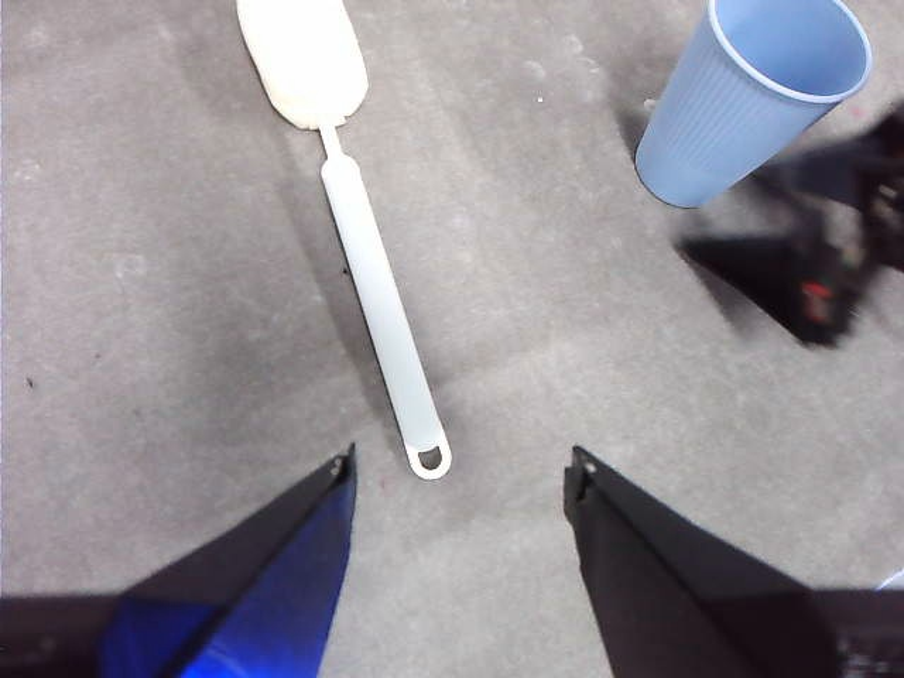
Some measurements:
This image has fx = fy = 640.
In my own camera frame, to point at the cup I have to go up.
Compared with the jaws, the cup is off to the right.
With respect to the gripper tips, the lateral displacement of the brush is four centimetres to the left.
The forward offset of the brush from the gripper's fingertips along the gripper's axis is nineteen centimetres.
